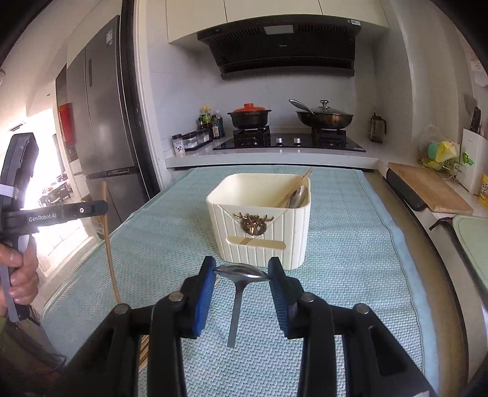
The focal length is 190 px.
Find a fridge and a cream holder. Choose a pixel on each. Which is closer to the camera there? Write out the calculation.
Fridge: at (100, 107), depth ≈ 78.6 cm
Cream holder: at (261, 219), depth ≈ 26.1 cm
Compare the depths: 26.1 < 78.6
Answer: cream holder
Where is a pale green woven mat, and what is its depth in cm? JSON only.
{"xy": [351, 245], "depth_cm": 33.0}
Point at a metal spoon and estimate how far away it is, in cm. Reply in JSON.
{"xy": [241, 273], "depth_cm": 11.6}
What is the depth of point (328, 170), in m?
0.66
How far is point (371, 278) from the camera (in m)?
0.25
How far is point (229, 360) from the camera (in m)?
0.18
